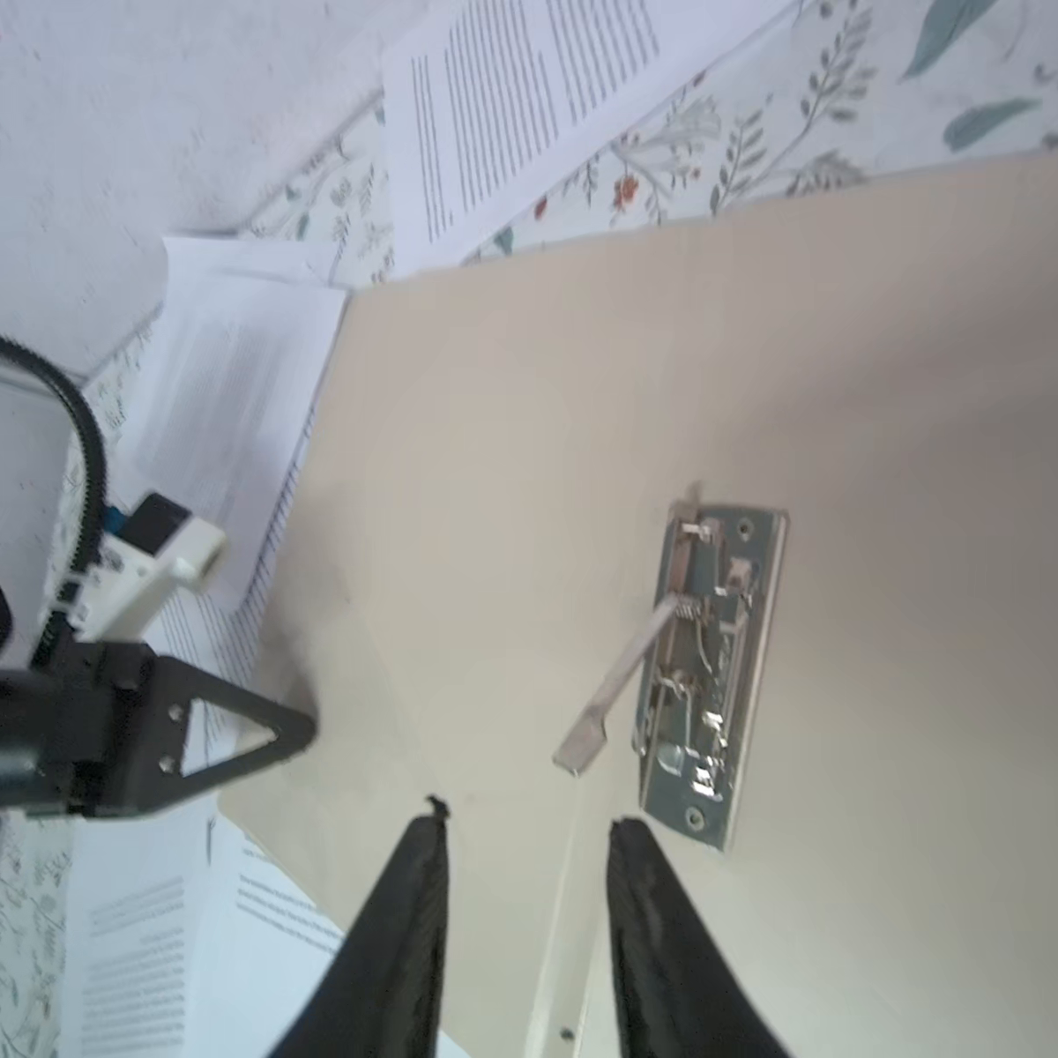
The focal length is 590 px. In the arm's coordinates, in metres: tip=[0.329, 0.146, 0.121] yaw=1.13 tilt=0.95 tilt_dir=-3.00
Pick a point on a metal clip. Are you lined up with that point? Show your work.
Metal clip: pixel (714, 669)
Where the gripper would land if lowered vertically: (752, 777)
Offset right in the picture ≈ -0.009 m
Offset up in the picture ≈ 0.030 m
Picture right, in the arm's axes = (cos(yaw), sin(yaw)) = (cos(1.13), sin(1.13)) = (0.427, 0.904)
Picture up, in the arm's axes = (-sin(yaw), cos(yaw)) = (-0.904, 0.427)
Move = offset right × picture right + offset up × picture up = -0.009 × (0.427, 0.904) + 0.030 × (-0.904, 0.427) = (-0.031, 0.005) m
Target = tip + move = (0.329, 0.146) + (-0.031, 0.005) = (0.298, 0.151) m
Distance to move = √((-0.031)² + 0.005²) = 0.031 m
Lined up (within 0.02 m)? 0.031 ≥ 0.02, so no
